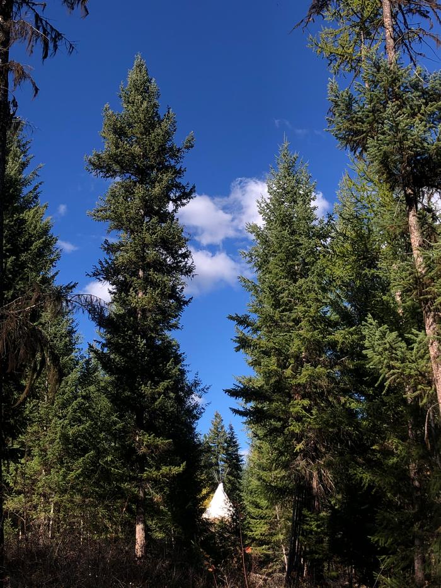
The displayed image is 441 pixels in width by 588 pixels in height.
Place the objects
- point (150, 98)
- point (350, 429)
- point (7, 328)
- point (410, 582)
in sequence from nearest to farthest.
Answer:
point (7, 328), point (410, 582), point (350, 429), point (150, 98)

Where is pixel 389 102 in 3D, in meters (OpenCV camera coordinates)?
(2.99, -3.39, 7.52)

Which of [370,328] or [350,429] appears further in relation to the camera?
[350,429]

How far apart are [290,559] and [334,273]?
8324mm

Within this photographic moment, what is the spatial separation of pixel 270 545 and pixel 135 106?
68.3 ft

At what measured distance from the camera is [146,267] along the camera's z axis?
15.5 metres

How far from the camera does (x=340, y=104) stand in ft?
25.5

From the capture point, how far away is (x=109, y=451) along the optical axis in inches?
533

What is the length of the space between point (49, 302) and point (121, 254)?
860 centimetres

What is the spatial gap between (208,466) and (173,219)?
967cm

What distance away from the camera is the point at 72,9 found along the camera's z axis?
8.84 meters

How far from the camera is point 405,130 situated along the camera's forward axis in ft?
22.8

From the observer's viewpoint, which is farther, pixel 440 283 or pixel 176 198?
pixel 176 198

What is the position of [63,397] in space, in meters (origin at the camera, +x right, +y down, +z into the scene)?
(-6.53, 4.32, 17.62)

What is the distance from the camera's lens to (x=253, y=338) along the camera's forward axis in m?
14.7

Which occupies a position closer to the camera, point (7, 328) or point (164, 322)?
point (7, 328)

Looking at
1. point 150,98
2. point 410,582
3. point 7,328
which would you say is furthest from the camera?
point 150,98

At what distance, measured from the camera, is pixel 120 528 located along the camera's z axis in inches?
585

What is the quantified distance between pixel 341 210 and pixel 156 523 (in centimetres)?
1416

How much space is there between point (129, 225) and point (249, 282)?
4.93 meters

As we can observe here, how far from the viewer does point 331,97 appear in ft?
25.6

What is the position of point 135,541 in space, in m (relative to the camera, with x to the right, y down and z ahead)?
(-2.46, 7.19, 12.33)

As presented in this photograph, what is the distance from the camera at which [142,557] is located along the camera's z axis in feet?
31.3
